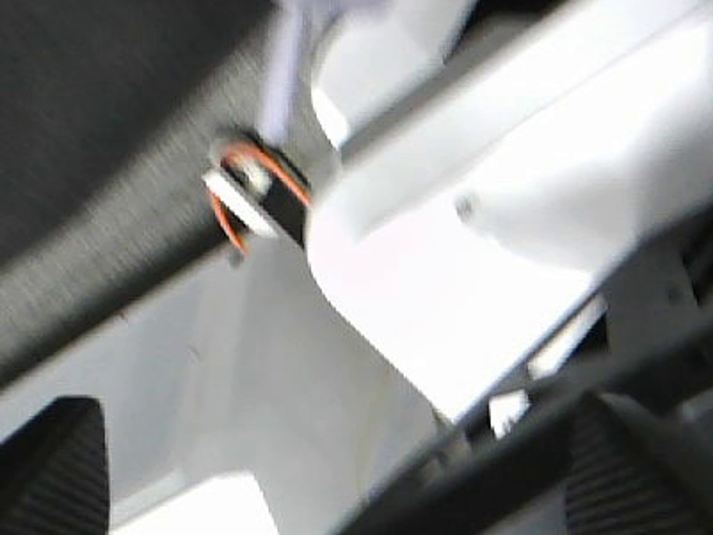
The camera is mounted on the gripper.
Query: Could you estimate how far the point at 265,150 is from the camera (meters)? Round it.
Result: 0.90 m
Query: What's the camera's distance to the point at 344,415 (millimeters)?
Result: 852 mm
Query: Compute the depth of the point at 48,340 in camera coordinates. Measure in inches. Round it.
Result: 43 in
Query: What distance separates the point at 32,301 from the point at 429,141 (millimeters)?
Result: 776 mm
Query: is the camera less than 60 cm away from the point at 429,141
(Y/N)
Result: Y
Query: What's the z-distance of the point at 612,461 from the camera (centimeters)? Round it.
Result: 11 cm
